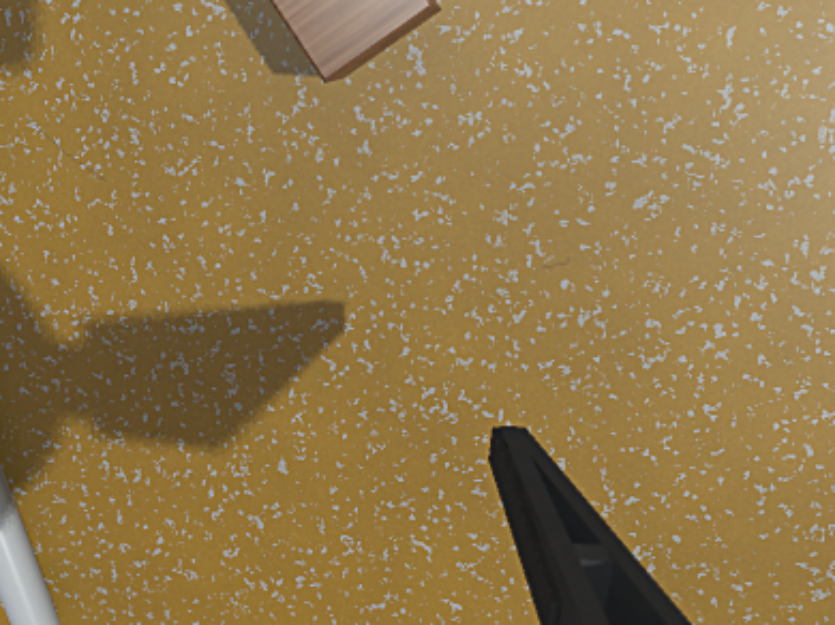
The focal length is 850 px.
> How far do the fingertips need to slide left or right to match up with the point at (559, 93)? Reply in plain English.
Lining my fingers up with the point at (559, 93) takes a sideways move of 56 mm right.
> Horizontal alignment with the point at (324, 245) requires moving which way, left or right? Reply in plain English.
The lateral correction needed for the point at (324, 245) is to the right.
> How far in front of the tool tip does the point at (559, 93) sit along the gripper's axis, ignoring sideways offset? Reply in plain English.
In the pointing direction, the distance still to close between the jaws and the point at (559, 93) is 54 mm.
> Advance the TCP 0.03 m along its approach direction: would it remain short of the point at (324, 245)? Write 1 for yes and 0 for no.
1
